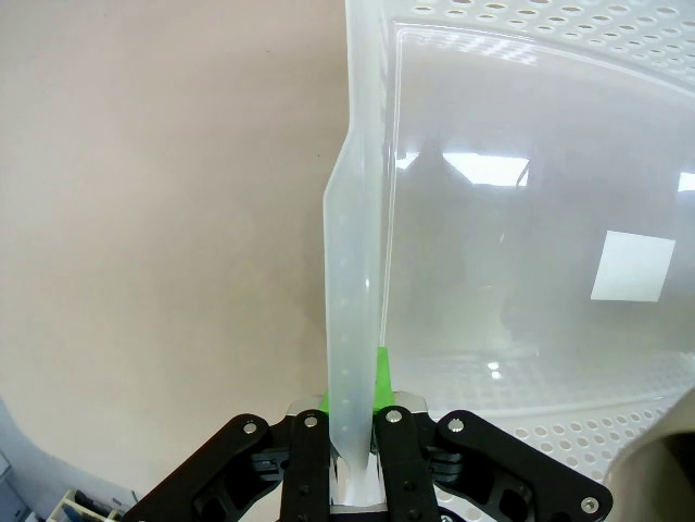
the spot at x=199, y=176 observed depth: 18.2 cm
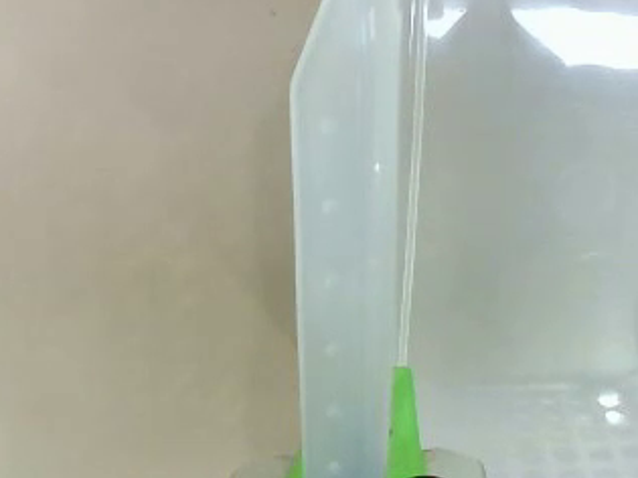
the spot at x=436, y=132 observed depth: 18.0 cm
